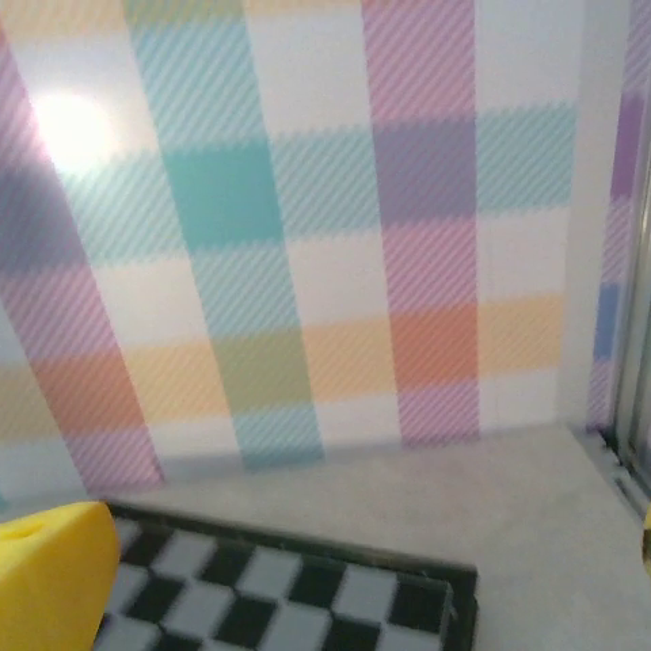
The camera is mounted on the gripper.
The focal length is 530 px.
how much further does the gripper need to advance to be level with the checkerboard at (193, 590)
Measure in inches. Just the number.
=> 8.3
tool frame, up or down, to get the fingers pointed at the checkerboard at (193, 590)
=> down
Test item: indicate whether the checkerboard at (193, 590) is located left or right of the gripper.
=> left
